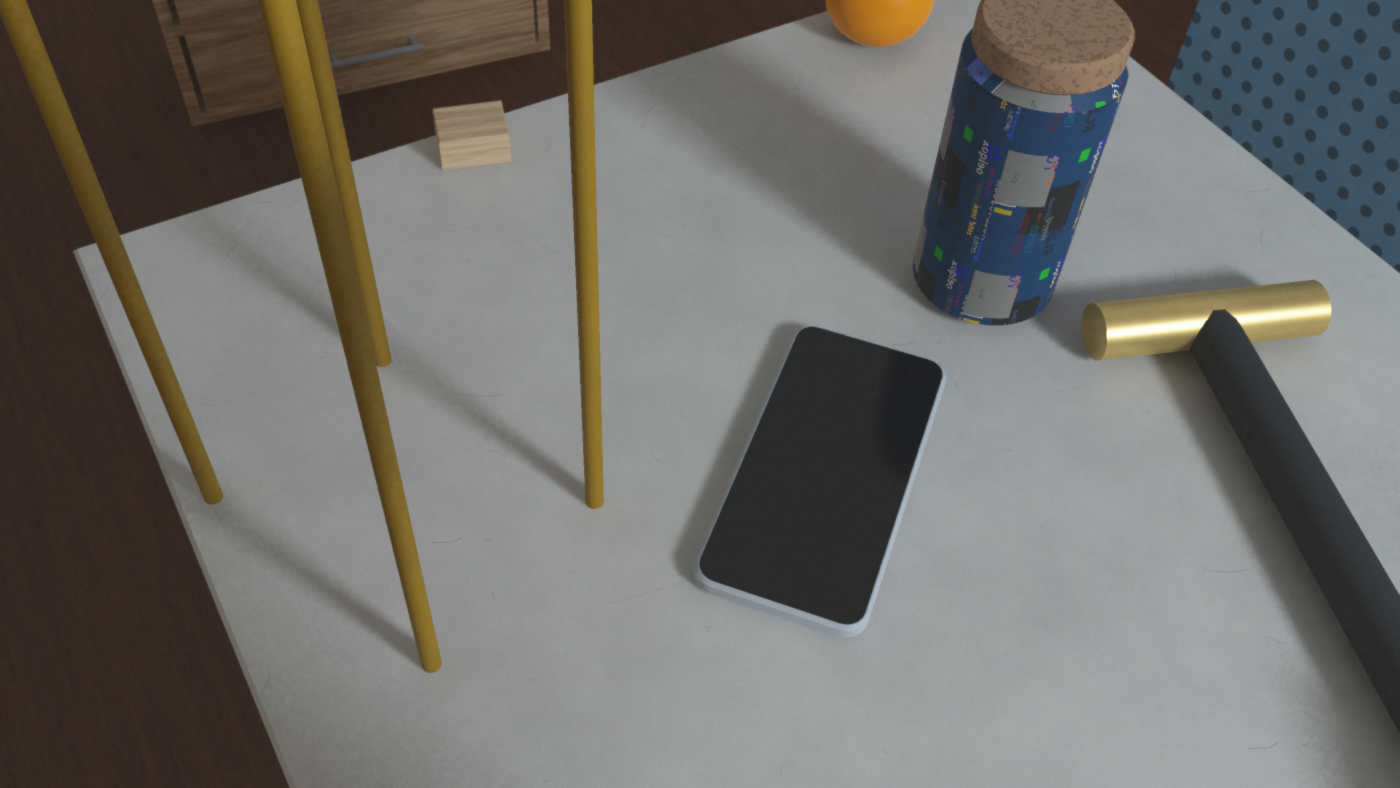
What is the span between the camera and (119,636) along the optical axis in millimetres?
1424

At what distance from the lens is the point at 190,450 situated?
52.2cm

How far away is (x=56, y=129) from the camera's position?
40.0 cm

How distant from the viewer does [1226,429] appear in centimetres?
59.8

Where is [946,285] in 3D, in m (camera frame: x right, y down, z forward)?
(0.114, -0.050, 0.618)

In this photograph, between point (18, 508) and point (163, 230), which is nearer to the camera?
point (163, 230)

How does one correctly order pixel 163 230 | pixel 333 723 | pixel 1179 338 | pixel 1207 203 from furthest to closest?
1. pixel 1207 203
2. pixel 163 230
3. pixel 1179 338
4. pixel 333 723

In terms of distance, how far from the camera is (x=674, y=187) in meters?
0.686

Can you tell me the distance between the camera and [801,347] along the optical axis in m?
0.608

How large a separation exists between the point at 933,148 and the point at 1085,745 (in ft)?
1.117

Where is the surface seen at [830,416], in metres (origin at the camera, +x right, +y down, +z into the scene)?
(0.057, 0.010, 0.582)

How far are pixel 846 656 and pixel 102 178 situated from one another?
168.0 centimetres

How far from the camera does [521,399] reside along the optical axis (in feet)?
1.942

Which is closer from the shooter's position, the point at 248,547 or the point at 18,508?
the point at 248,547

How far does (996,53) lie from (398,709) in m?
0.341

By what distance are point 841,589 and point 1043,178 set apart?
0.190 m

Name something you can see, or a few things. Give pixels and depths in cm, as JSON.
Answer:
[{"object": "hammer", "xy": [1271, 439], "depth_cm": 56.5}, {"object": "block", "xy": [472, 135], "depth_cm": 67.7}]

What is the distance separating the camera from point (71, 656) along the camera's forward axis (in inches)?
55.37
